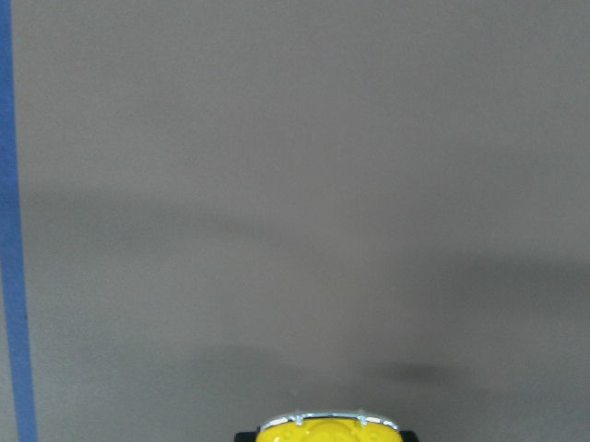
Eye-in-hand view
How far is the spot at pixel (576, 81) from me, looking through this camera? [inches]
7 in

What's the z-distance of the spot at pixel (241, 319) from the camera? [inches]
8 in

What's the camera's distance to the spot at pixel (286, 356)? [inches]
9 in

